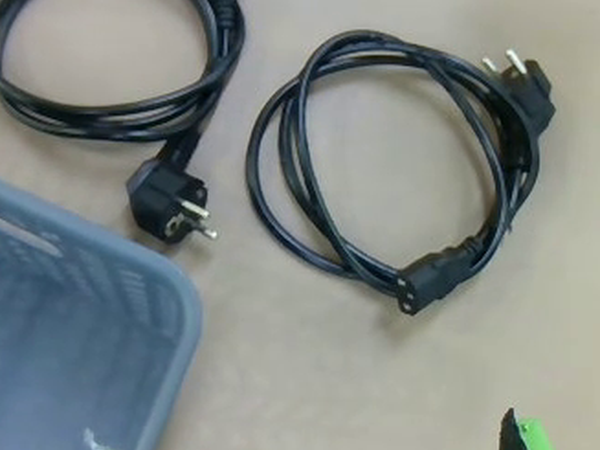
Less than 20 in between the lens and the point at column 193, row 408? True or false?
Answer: True.
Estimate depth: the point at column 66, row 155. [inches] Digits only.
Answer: 14.4
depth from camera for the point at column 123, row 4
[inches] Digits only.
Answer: 15.6
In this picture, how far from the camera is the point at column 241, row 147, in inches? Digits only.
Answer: 14.9
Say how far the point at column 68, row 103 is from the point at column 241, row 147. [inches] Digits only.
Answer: 4.2
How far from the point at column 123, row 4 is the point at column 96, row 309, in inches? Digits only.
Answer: 7.5
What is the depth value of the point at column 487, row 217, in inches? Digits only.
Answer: 15.1
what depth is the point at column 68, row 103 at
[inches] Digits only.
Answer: 14.7
